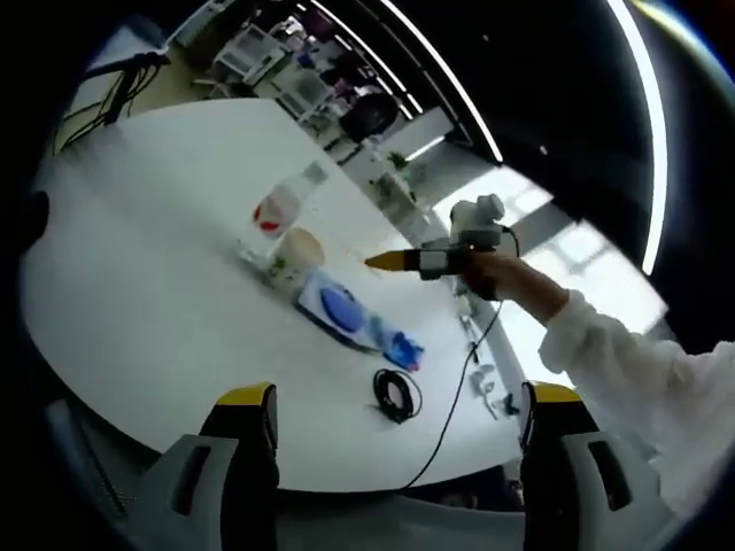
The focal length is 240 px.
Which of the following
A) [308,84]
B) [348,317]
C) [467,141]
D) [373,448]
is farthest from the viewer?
[467,141]

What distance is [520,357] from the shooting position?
2.202 meters

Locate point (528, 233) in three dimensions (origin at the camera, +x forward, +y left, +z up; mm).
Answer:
(2920, -1887, 698)

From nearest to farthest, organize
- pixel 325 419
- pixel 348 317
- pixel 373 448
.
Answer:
pixel 325 419 → pixel 373 448 → pixel 348 317

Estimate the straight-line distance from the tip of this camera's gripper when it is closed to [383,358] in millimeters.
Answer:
383

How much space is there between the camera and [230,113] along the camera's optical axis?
1.408 feet

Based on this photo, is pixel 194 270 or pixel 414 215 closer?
pixel 194 270

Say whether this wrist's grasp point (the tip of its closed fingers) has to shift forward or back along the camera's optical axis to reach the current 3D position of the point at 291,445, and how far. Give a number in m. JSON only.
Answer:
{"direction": "forward", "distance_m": 0.090}

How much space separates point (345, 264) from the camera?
1.902ft

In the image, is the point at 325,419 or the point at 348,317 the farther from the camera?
the point at 348,317

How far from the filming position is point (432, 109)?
446.0cm

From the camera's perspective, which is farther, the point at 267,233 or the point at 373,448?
the point at 373,448

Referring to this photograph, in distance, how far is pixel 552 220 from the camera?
9.029 feet

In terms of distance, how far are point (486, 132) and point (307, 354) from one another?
185.45 inches

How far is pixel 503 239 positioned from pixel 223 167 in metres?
0.511

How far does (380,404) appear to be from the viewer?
395 mm

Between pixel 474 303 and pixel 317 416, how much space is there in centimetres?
278.2

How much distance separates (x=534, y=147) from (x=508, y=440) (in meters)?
3.944

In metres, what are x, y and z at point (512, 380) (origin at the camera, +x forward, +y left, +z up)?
(2.106, -1.224, -0.971)

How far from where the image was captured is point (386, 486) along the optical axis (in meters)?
0.277

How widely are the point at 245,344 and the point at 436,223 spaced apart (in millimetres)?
4144

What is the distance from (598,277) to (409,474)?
2.886 m

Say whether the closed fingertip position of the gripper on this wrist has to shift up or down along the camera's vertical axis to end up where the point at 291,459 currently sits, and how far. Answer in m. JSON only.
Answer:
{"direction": "down", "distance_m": 0.144}

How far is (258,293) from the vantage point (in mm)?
305

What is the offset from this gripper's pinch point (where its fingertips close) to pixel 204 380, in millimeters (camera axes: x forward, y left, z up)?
(51, 183, -45)

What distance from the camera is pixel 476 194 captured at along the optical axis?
157.83 inches

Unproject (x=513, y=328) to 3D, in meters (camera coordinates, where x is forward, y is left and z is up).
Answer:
(2.416, -1.348, -0.491)
